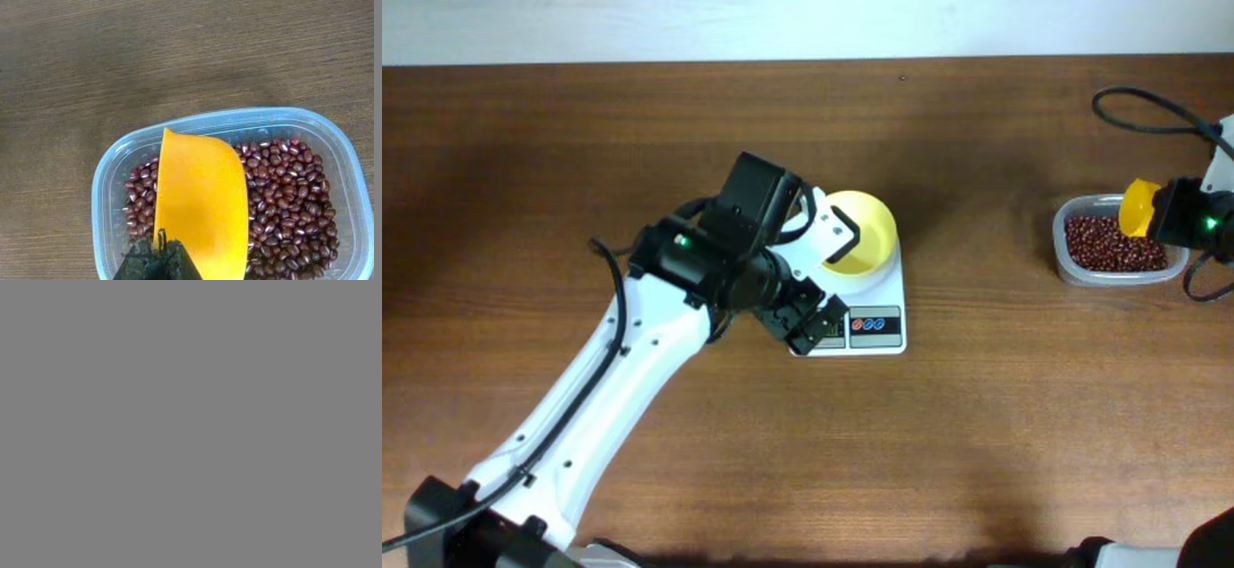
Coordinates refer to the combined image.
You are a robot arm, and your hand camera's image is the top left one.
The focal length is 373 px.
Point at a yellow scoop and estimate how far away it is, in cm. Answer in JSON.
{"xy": [200, 207], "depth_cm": 11.6}
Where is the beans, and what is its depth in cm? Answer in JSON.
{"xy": [292, 215], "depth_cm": 23.8}
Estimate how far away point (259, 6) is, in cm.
32.8
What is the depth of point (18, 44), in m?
0.369
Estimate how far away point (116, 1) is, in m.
0.360
